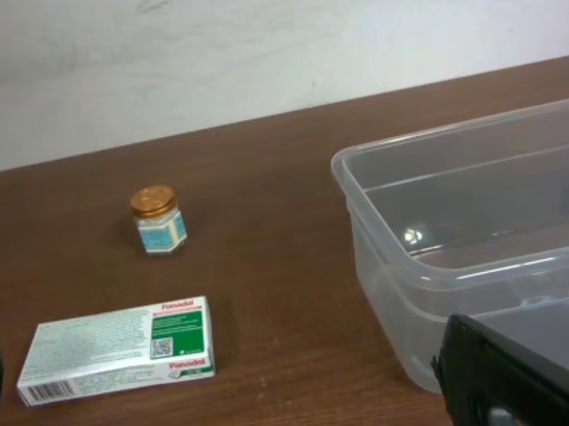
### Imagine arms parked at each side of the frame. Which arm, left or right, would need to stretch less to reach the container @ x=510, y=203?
Right

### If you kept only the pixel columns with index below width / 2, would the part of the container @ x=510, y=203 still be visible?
No

